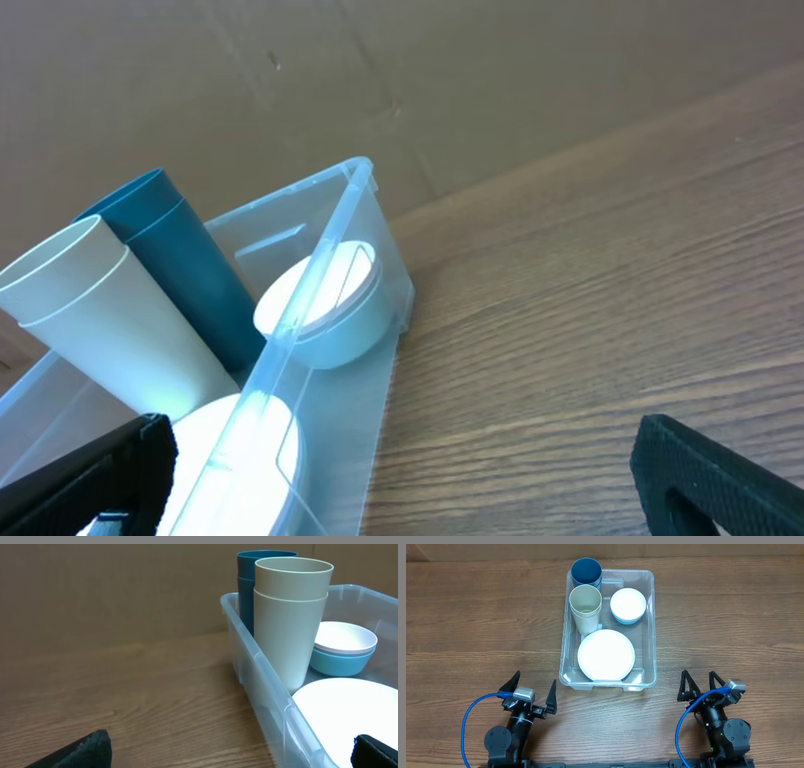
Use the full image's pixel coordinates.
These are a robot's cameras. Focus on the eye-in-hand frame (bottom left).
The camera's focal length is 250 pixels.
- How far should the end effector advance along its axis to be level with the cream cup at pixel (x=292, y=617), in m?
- 0.200 m.
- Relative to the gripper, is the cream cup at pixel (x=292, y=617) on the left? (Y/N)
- N.
